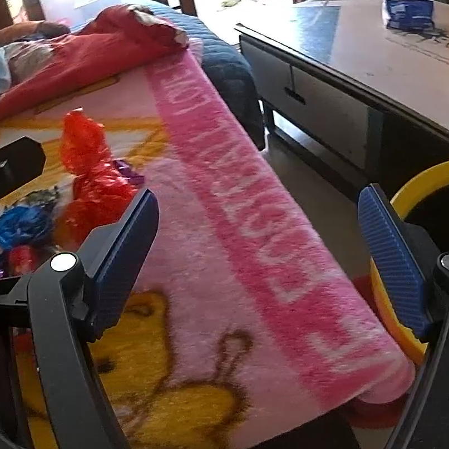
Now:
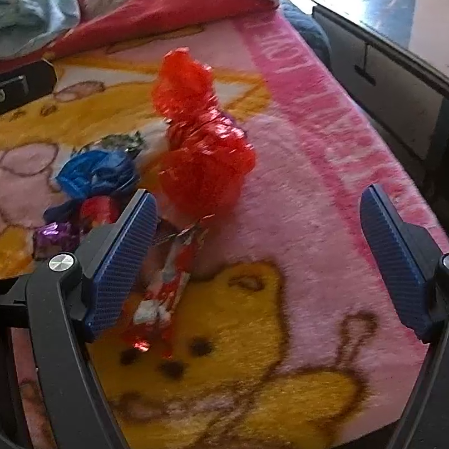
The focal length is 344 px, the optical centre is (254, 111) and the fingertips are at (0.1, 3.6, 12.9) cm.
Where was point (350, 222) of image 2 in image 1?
[229, 250]
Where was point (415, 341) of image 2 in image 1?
[293, 356]
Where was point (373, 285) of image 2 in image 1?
[249, 306]
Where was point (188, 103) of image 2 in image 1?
[85, 157]
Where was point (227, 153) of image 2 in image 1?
[112, 200]
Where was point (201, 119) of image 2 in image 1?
[93, 172]
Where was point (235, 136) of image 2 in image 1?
[119, 184]
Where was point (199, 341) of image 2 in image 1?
[102, 361]
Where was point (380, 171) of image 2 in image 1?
[260, 199]
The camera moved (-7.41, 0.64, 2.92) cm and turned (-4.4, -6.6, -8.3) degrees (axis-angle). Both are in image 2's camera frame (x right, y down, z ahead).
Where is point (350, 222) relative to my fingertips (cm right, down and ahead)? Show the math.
Match in image 1: (229, 250)
Lens distortion: too large to triangulate
Estimated depth ~ 23.5 cm
Right of the camera ~ 7.0 cm
Down from the camera ~ 8.2 cm
Offset = (right, down, depth) - fingertips = (7.0, 8.2, 23.5) - (0.1, 3.6, 12.9) = (6.9, 4.6, 10.6) cm
Between the fingers? no
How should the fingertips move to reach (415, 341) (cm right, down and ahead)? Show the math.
Match in image 1: (293, 356)
Lens distortion: too large to triangulate
Estimated depth ~ 15.3 cm
Right of the camera ~ 9.6 cm
Down from the camera ~ 13.7 cm
Offset = (right, down, depth) - fingertips = (9.6, 13.7, 15.3) - (0.1, 3.6, 12.9) = (9.5, 10.1, 2.4) cm
Between the fingers? no
